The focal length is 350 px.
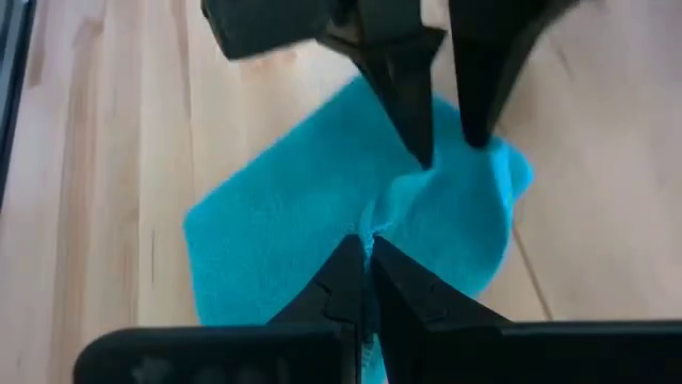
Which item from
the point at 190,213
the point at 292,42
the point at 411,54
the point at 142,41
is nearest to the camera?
the point at 292,42

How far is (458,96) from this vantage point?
0.178 meters

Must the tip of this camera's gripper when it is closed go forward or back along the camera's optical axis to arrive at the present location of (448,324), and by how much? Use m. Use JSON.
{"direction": "back", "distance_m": 0.051}

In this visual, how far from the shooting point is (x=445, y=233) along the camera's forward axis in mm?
170

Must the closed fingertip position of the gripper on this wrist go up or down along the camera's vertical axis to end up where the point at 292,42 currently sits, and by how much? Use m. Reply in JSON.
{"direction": "up", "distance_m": 0.061}

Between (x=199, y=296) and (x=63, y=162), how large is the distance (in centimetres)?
18.4

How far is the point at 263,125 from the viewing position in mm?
232

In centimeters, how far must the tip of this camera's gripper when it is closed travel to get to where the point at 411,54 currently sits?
7.0

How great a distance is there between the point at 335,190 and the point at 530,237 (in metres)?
0.101

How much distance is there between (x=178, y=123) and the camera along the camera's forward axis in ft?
0.840

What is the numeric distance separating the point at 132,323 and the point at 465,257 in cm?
20.4

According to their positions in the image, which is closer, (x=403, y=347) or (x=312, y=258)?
(x=403, y=347)

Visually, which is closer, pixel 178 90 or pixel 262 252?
pixel 262 252

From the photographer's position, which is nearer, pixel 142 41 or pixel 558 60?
pixel 558 60

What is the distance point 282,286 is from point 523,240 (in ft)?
0.411

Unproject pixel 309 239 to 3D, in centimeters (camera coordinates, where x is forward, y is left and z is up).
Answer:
(19.1, 1.6, -2.6)

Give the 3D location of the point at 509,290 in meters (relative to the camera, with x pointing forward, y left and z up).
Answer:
(0.161, -0.080, -0.046)

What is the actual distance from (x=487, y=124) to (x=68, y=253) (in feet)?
0.959

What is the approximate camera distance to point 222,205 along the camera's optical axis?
0.217 meters

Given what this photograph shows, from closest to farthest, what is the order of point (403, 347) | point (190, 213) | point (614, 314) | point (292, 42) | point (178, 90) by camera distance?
point (403, 347), point (292, 42), point (614, 314), point (190, 213), point (178, 90)

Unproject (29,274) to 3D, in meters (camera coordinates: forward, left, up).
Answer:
(0.256, 0.231, -0.062)

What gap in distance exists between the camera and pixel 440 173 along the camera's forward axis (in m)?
0.180

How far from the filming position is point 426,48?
0.405ft

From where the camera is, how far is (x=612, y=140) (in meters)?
0.167

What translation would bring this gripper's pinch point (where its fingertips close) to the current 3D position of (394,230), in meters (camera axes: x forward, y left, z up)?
(0.066, -0.017, -0.001)

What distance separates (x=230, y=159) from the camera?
0.232 m

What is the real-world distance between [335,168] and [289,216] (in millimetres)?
38
